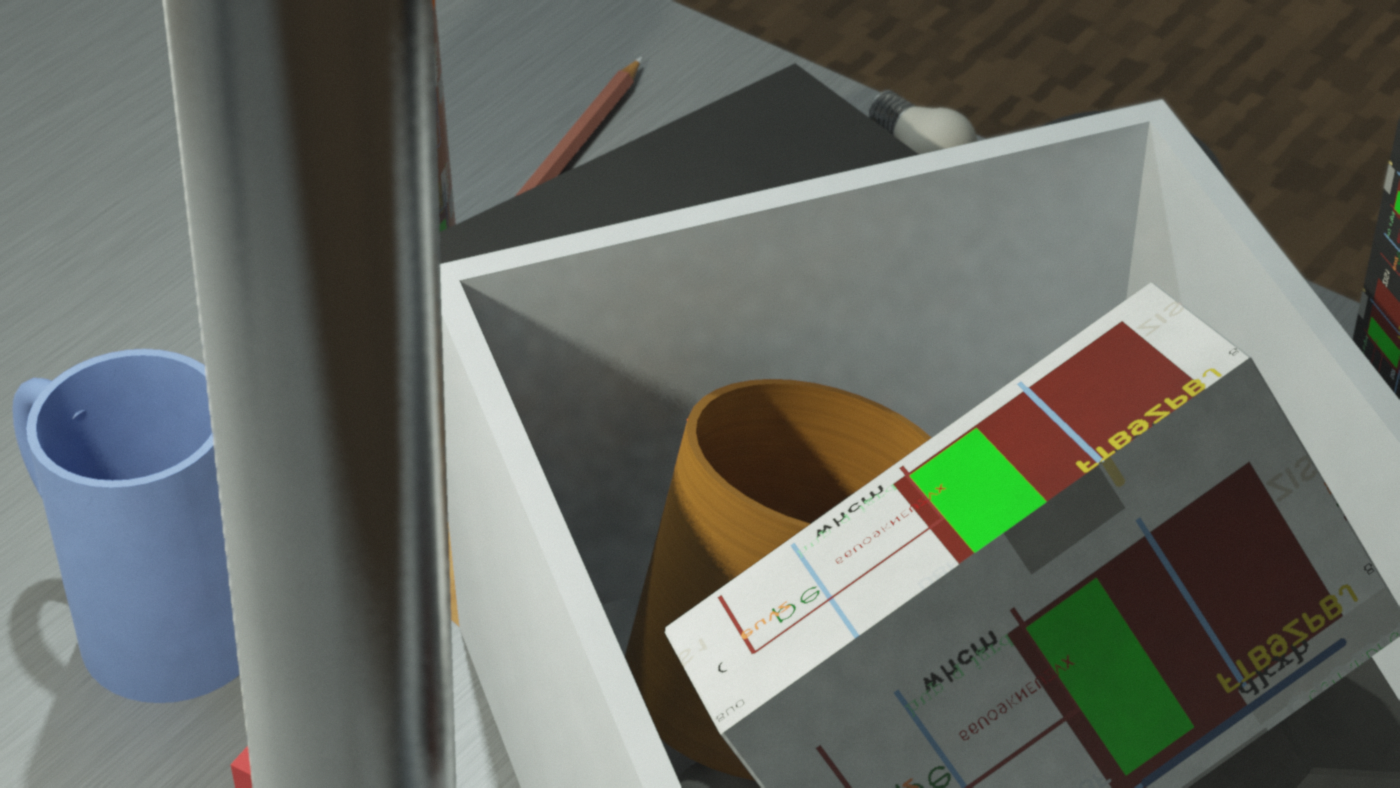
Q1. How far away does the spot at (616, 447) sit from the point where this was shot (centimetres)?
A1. ~93.1 cm

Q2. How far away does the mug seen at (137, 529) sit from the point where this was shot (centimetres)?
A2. ~89.4 cm

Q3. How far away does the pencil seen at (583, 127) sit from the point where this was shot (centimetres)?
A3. ~117.8 cm

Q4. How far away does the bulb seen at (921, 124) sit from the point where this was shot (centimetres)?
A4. ~114.5 cm

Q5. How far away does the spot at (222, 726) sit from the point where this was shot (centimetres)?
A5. ~94.5 cm

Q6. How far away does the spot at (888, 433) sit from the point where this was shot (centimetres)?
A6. ~90.2 cm

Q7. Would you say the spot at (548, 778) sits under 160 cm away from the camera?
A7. yes

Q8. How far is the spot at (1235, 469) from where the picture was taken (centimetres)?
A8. ~67.4 cm

